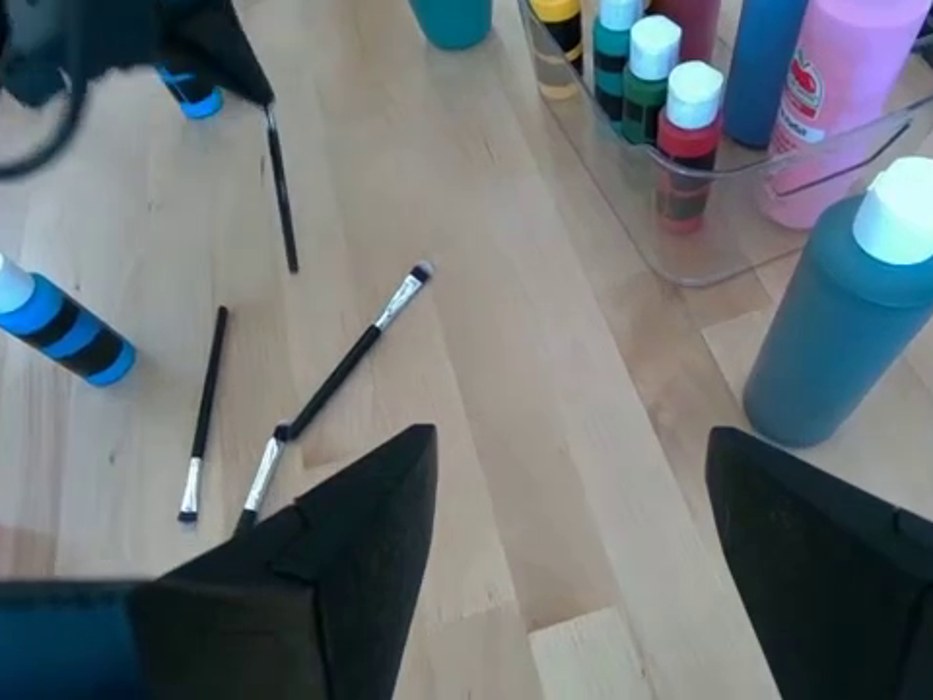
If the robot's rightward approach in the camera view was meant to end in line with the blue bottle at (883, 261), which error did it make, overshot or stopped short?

stopped short

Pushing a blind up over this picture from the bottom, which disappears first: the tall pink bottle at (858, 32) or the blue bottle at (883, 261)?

the blue bottle

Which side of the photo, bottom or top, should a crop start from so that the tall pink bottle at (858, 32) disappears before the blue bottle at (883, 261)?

top

